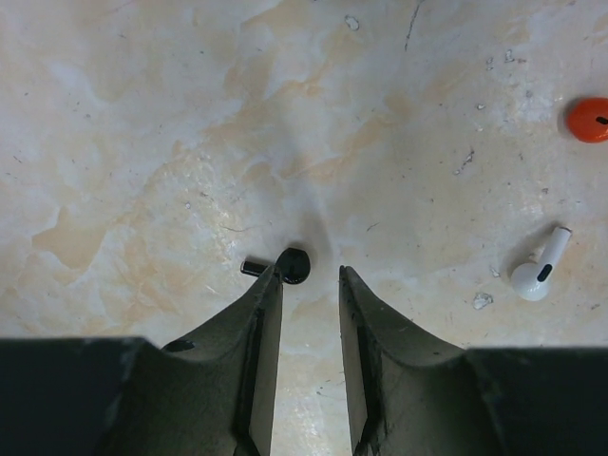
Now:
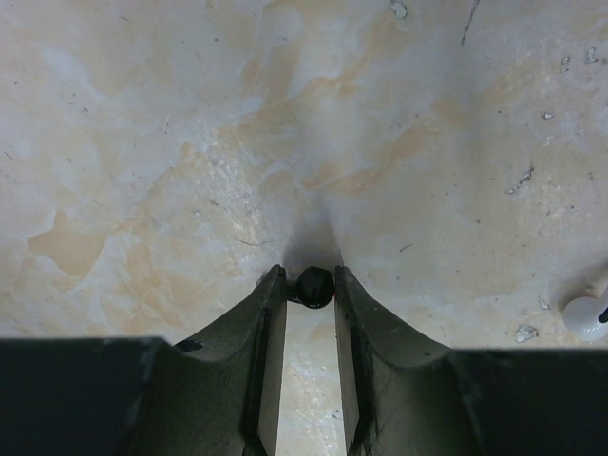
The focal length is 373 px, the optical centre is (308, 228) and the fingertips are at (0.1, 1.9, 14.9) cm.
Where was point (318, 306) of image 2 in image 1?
[295, 281]
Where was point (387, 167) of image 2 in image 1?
[351, 156]
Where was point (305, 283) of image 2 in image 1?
[284, 262]
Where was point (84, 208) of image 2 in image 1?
[85, 204]
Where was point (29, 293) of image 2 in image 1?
[32, 288]
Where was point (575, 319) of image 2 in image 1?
[519, 281]
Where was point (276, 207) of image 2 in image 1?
[258, 195]
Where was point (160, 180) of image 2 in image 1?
[154, 175]
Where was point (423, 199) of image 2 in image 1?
[383, 182]
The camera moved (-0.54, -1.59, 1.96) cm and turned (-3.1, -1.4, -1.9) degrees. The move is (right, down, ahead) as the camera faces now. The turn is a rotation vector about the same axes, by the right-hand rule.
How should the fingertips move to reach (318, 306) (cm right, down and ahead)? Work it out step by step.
Same point in image 1: (295, 281)
Lens distortion: small
Without the rotation = (295, 281) rotated by (3.1, 1.4, 1.9) degrees = (303, 260)
Shift in y = 260 - 306 = -46 px
Pixels from centre = 260 - 228 = 32 px
Depth = (focal length × move down - pixels from centre × move ahead) / shift = (373 × (-1.59) - 32 × 1.96) / (-46) = (-593.07 - 62.72) / (-46) = -655.79 / (-46) = 14.3 cm
Right of the camera = (x - centre x) × depth / focal length = (318 - 308) × 14.3 / 373 = 0.4 cm
Down from the camera = (y - centre y) × depth / focal length = (306 - 228) × 14.3 / 373 = 3.0 cm
Offset = (right, down, depth) - fingertips = (0.4, 3.0, 14.3) - (0.1, 1.9, 14.9) = (0.3, 1.1, -0.6) cm
Between the fingers? yes
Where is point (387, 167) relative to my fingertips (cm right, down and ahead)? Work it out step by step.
Same point in image 1: (351, 156)
Lens distortion: small
Without the rotation = (351, 156) rotated by (3.1, 1.4, 1.9) degrees = (364, 136)
Shift in y = 136 - 167 = -31 px
Pixels from centre = 136 - 228 = -92 px
Depth = (focal length × move down - pixels from centre × move ahead) / shift = (373 × (-1.59) - (-92) × 1.96) / (-31) = (-593.07 - (-180.32)) / (-31) = -412.75 / (-31) = 13.3 cm
Right of the camera = (x - centre x) × depth / focal length = (387 - 308) × 13.3 / 373 = 2.8 cm
Down from the camera = (y - centre y) × depth / focal length = (167 - 228) × 13.3 / 373 = -2.2 cm
Offset = (right, down, depth) - fingertips = (2.8, -2.2, 13.3) - (0.1, 1.9, 14.9) = (2.7, -4.1, -1.6) cm
Between the fingers? no
